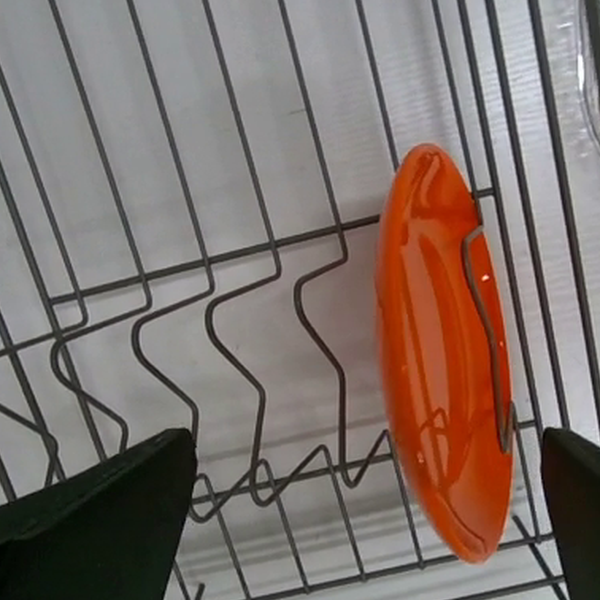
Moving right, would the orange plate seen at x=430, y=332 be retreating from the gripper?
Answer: Yes
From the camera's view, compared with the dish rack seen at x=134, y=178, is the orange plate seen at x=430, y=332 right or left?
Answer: right
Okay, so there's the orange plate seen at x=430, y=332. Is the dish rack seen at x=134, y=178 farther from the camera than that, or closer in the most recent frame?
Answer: farther
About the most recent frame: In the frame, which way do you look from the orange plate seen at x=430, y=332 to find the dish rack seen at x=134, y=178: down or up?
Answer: up
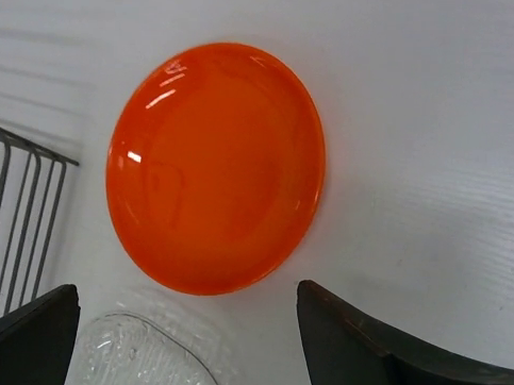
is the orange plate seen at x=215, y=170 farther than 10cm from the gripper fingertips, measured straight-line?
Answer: Yes
